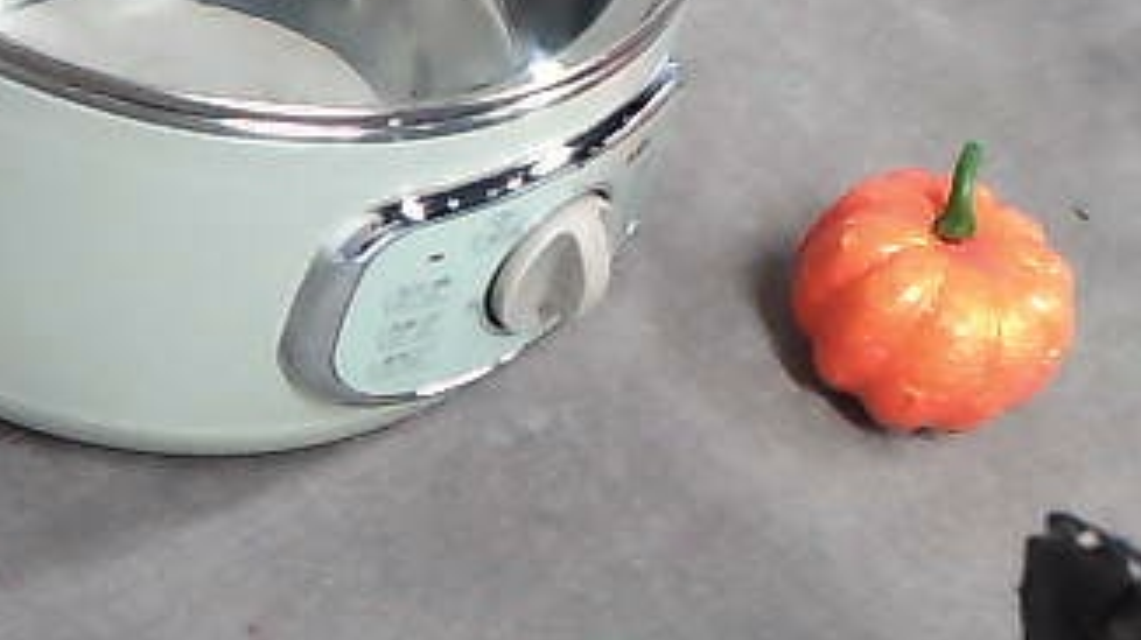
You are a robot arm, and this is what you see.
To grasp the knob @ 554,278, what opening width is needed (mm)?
35
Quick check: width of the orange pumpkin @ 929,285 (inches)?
3.1
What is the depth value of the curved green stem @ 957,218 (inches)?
18.1
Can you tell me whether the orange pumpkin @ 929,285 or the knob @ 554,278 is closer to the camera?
knob
